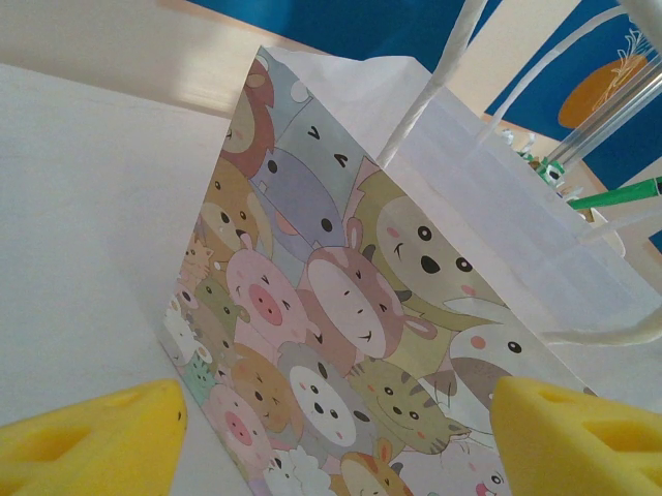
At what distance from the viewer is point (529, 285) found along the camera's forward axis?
232mm

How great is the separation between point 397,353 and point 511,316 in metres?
0.054

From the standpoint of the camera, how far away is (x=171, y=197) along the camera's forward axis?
0.436m

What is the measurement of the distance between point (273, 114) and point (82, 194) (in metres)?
0.308

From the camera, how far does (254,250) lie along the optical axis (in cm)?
20.6

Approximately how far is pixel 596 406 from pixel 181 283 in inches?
9.94

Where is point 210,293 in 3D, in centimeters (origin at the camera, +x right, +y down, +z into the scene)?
(-7.6, 2.9, 25.4)

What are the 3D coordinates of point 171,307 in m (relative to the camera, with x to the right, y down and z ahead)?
(-0.119, 0.045, 0.301)

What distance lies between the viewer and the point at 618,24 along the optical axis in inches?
24.99

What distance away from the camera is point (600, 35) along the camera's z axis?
0.643m

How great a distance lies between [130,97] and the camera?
497 mm

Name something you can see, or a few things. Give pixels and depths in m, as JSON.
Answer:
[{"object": "cartoon paper bag", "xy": [341, 310], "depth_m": 0.181}]

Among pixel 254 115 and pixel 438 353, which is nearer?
pixel 438 353

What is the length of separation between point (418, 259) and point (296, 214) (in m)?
0.060

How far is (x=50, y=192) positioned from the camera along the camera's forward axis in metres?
0.373

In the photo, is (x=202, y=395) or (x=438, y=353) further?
(x=202, y=395)

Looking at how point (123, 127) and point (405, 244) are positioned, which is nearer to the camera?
point (405, 244)

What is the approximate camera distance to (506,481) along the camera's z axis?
0.156 m
